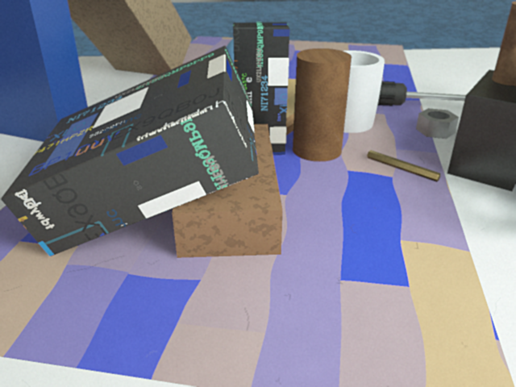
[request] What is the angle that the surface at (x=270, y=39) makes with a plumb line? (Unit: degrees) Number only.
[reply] 0
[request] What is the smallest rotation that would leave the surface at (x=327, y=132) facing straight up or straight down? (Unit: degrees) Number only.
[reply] 90
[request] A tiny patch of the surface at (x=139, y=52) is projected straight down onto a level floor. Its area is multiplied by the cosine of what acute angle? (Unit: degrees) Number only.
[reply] 50
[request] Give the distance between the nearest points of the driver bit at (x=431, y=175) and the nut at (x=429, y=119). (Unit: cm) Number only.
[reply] 5.6
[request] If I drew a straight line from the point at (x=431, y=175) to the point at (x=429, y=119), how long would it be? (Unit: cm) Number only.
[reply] 7.1
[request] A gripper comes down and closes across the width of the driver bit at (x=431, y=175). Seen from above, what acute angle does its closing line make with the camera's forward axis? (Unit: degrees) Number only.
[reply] 41
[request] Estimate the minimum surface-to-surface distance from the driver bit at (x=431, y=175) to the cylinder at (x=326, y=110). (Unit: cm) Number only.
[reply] 1.8
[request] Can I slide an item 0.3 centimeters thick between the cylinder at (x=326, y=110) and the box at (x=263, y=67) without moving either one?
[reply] yep
